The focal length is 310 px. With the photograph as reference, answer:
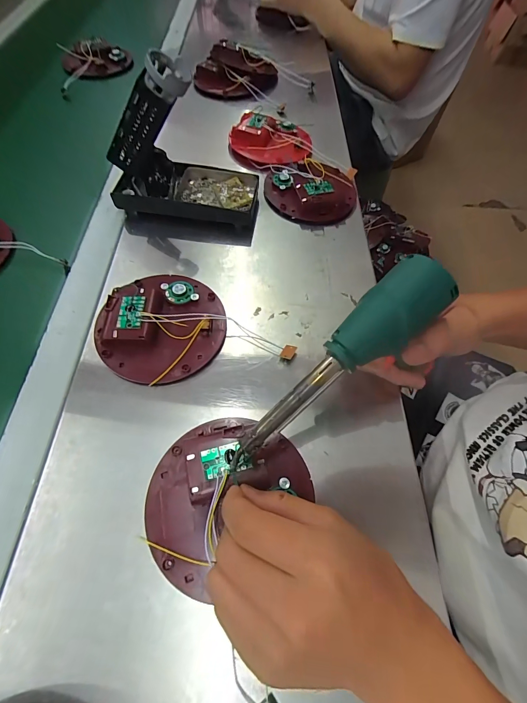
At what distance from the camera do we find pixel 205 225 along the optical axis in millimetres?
384

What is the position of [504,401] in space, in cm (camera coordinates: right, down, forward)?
(27.9, 5.8, 36.1)

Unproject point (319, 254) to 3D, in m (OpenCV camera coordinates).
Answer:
(0.065, -0.114, 0.368)

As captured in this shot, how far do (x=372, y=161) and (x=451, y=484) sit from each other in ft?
2.89

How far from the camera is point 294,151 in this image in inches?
17.56

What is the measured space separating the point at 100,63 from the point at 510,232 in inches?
78.73

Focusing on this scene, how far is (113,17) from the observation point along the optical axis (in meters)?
0.91

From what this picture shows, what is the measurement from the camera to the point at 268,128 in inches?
17.78

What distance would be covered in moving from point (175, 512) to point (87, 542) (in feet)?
0.21

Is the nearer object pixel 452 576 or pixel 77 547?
pixel 77 547

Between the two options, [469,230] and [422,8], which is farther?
[469,230]

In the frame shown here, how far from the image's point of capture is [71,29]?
0.88 meters

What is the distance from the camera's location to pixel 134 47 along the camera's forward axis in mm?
1004

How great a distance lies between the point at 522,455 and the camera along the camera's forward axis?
30.0cm

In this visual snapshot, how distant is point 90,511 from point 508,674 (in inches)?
14.04

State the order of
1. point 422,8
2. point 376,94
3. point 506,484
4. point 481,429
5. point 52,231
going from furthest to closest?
point 52,231
point 376,94
point 422,8
point 481,429
point 506,484

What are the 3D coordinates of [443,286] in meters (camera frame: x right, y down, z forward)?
(0.111, -0.040, 0.193)

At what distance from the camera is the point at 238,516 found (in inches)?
7.07

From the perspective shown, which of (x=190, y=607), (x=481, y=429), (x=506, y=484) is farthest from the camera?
(x=481, y=429)

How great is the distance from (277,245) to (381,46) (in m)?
0.63

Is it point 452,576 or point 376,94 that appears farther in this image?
point 376,94

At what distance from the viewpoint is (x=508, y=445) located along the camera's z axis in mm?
314

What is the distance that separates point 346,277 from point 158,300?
20.0 centimetres
